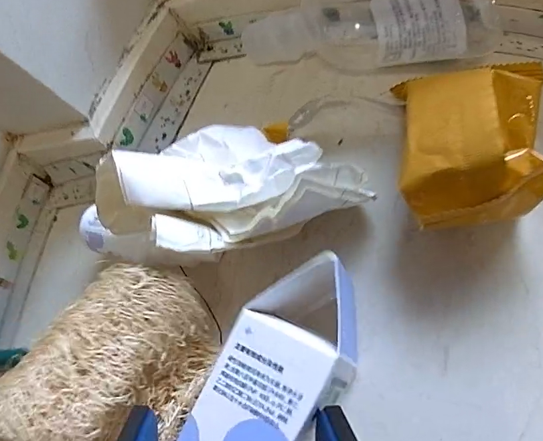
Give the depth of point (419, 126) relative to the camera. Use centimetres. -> 13.9
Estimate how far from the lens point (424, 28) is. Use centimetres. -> 17.8
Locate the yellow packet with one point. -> (469, 143)
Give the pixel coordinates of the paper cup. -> Not in frame.
